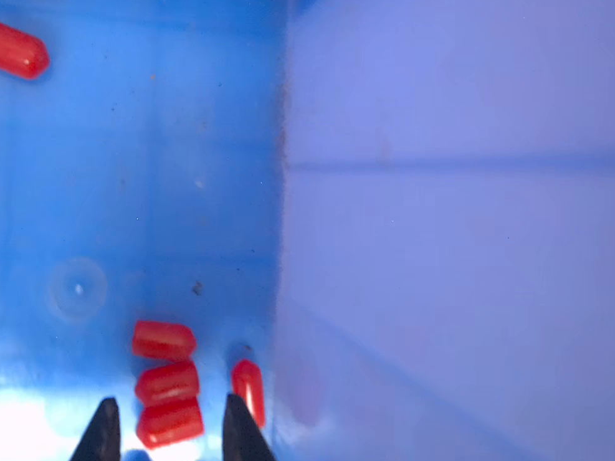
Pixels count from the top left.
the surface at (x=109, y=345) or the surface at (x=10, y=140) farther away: the surface at (x=109, y=345)
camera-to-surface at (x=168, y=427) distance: 123 mm
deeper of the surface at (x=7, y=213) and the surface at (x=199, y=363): the surface at (x=199, y=363)
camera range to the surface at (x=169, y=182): 119 mm
